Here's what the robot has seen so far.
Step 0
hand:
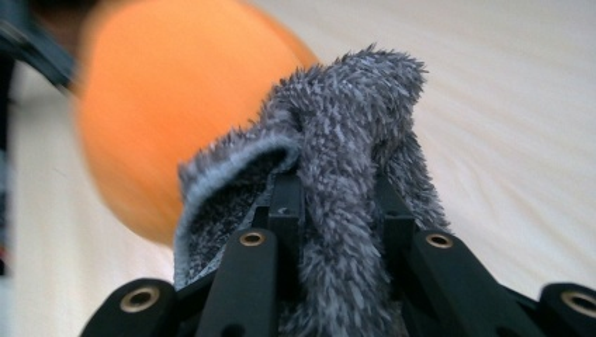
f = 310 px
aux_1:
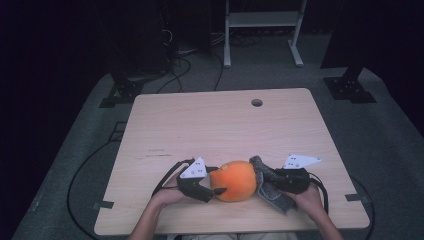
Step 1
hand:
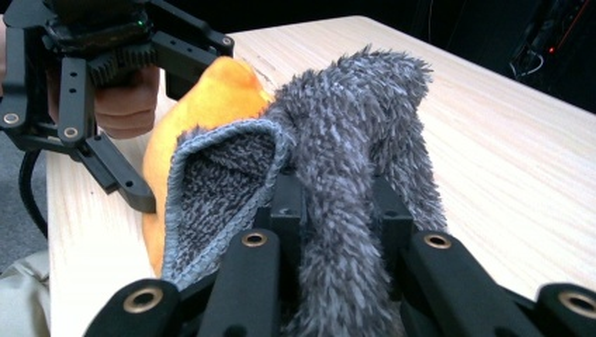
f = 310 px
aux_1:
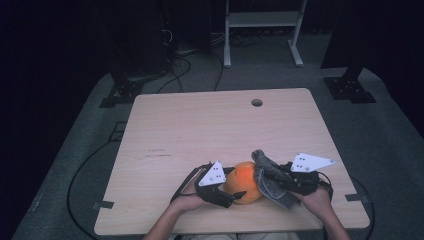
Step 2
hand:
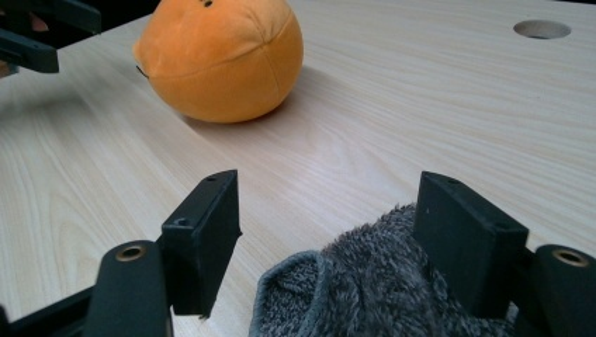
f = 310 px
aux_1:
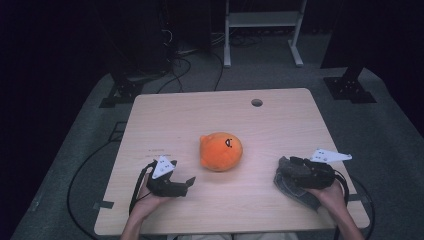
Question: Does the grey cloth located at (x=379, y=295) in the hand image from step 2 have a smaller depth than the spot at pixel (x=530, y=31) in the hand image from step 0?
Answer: yes

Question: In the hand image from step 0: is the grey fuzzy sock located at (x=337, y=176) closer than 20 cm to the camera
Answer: yes

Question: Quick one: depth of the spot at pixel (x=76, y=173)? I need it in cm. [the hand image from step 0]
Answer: approximately 22.3 cm

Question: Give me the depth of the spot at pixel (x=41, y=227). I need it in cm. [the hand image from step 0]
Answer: approximately 19.1 cm

